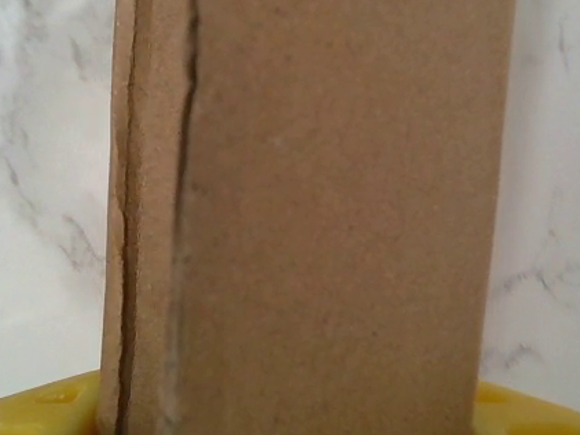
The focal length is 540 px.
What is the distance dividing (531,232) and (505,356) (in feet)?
0.192

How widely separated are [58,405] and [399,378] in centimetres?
4.7

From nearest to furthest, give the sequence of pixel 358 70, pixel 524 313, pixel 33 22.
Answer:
pixel 358 70 → pixel 33 22 → pixel 524 313

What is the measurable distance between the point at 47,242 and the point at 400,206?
188 mm

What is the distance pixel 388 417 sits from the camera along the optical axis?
0.067 m

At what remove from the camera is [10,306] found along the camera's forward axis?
0.216 meters

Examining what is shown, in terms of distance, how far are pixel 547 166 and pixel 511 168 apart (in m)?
0.018

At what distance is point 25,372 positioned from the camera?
220 mm

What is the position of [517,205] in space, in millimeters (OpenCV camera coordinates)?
(103, -6, 250)

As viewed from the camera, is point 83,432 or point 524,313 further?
point 524,313

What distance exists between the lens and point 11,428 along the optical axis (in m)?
0.071

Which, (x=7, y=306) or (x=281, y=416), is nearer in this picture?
(x=281, y=416)

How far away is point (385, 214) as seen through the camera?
0.211 feet

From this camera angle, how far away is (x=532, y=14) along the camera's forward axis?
242 mm

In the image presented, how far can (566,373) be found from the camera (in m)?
0.264

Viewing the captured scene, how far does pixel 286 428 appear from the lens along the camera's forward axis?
0.062 m

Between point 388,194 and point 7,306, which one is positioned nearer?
point 388,194

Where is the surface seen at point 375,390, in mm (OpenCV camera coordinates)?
(10, 21, 66)

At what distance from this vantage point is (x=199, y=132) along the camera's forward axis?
5.5 centimetres

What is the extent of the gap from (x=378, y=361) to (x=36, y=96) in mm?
193

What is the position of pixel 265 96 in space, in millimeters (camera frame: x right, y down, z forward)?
(-3, -13, 57)

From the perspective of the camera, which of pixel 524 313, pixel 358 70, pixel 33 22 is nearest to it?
pixel 358 70

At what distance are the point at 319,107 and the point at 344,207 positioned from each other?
1.2 centimetres
